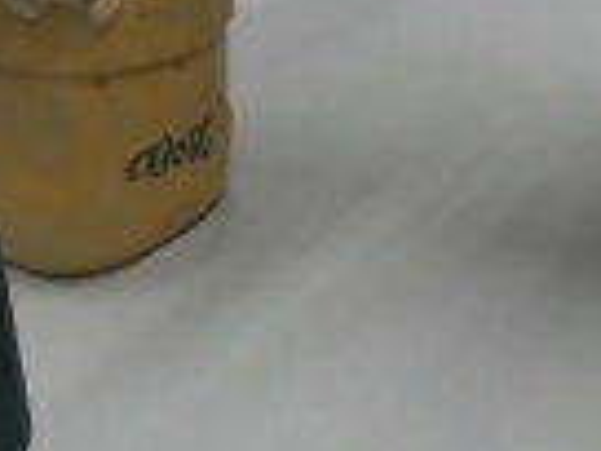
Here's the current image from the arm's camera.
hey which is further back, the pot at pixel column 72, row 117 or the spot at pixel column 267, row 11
I'd go with the spot at pixel column 267, row 11.
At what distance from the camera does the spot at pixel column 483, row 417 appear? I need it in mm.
Looks like 236 millimetres.
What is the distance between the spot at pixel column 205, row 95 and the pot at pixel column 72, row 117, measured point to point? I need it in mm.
40 millimetres or so.
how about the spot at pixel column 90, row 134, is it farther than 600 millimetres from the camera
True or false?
false
